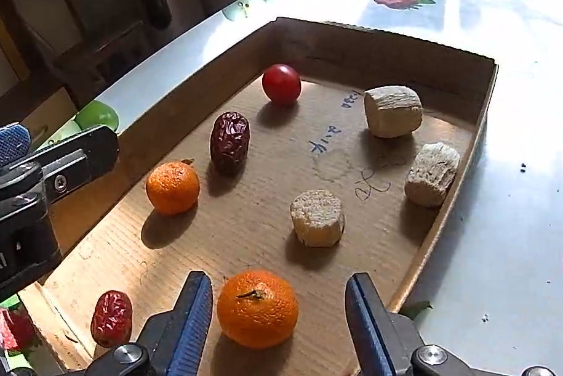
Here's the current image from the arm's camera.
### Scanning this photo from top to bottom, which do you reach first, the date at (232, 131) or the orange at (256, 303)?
the date

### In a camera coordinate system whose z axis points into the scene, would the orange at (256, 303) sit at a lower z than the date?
yes

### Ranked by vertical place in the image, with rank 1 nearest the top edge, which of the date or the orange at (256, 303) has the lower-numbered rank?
the date

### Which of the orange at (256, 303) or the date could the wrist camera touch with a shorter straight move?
the orange

